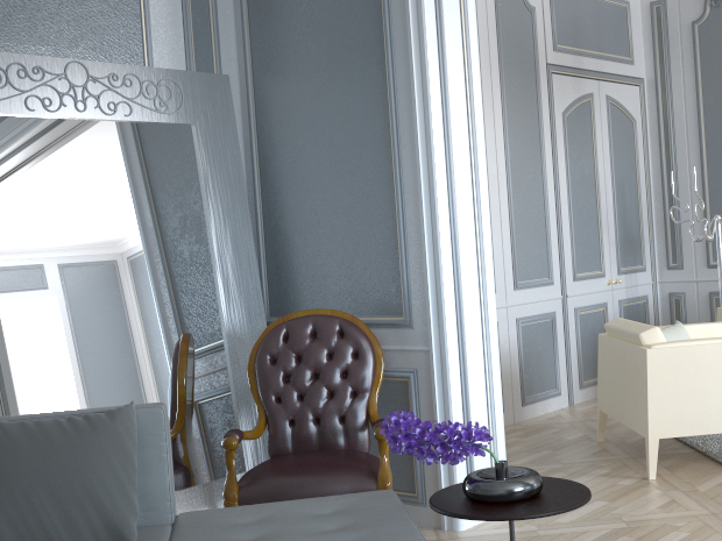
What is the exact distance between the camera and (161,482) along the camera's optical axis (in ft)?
8.99

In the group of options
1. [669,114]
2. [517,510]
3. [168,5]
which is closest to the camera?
[517,510]

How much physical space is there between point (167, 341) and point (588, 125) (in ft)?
11.7

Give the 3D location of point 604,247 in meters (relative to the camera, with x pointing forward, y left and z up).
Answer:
(6.55, -1.57, 0.15)

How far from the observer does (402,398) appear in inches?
152

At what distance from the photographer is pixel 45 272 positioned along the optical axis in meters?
3.57

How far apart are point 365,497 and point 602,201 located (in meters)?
4.16

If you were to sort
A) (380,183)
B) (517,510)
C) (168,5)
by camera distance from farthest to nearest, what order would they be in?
(168,5)
(380,183)
(517,510)

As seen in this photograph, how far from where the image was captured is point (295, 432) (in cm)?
375

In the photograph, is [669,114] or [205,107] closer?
[205,107]

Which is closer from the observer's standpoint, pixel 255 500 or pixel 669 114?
pixel 255 500

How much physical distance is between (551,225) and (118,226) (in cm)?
306

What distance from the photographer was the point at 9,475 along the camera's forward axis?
2.53 m

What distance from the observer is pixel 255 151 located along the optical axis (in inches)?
170

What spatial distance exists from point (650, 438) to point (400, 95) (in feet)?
5.81

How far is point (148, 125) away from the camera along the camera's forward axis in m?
3.96

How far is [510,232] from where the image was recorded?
5.79 metres

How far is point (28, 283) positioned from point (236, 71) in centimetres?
135

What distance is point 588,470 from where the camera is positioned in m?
4.49

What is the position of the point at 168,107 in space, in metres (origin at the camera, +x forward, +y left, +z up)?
(4.02, 0.74, 0.63)

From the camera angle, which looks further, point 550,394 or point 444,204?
point 550,394

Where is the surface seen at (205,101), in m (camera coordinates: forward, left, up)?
(4.16, 0.62, 0.67)

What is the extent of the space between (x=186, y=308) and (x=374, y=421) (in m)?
0.85
